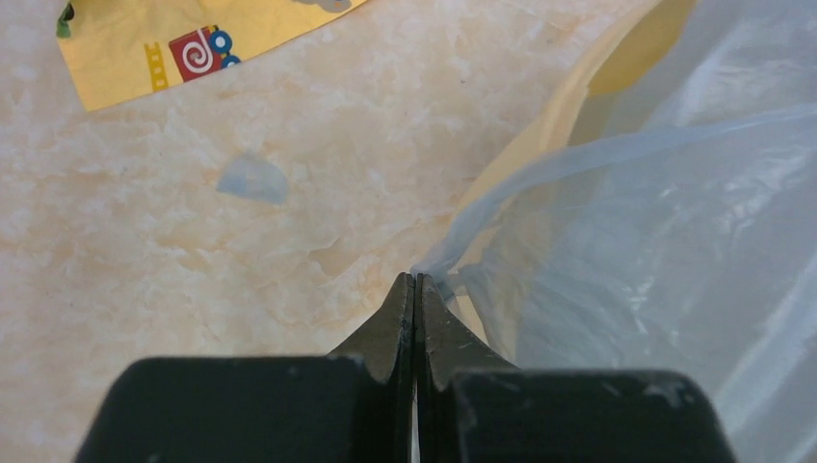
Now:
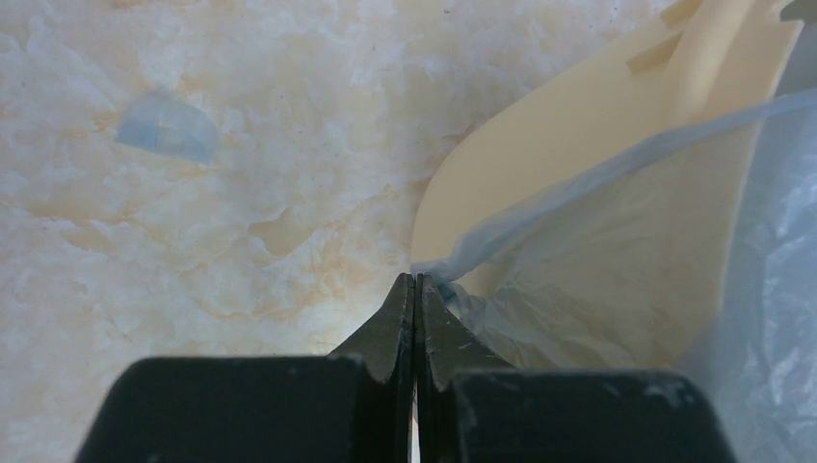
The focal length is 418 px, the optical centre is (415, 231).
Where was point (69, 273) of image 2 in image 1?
[180, 288]
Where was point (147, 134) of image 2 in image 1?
[238, 185]
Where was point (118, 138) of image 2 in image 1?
[218, 188]
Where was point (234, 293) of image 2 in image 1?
[297, 306]
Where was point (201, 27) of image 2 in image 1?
[278, 106]
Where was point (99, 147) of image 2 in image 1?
[205, 195]
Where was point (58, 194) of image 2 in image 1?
[176, 230]
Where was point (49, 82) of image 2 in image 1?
[176, 151]
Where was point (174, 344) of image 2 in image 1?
[251, 346]
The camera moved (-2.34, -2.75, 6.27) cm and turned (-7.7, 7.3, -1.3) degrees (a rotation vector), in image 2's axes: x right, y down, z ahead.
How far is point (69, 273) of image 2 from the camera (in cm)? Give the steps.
Match in image 1: (180, 288)
Lens distortion: small
With the camera's turn undone = (180, 288) rotated by (7.7, -7.3, 1.3) degrees = (106, 227)
Disparity in y = 227 - 273 = -46 px
Pixels from centre = 227 - 231 = -4 px
Depth = (focal length × move down - pixels from centre × move ahead) / disparity = (418 × (-2.75) - (-4) × 6.27) / (-46) = (-1149.5 - (-25.08)) / (-46) = -1124.42 / (-46) = 24.4 cm
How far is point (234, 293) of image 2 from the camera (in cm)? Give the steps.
Match in image 1: (297, 306)
Lens distortion: small
With the camera's turn undone = (297, 306) rotated by (7.7, -7.3, 1.3) degrees = (238, 248)
Disparity in y = 248 - 293 = -45 px
Pixels from centre = 248 - 231 = 17 px
Depth = (focal length × move down - pixels from centre × move ahead) / disparity = (418 × (-2.75) - 17 × 6.27) / (-45) = (-1149.5 - 106.59) / (-45) = -1256.09 / (-45) = 27.9 cm
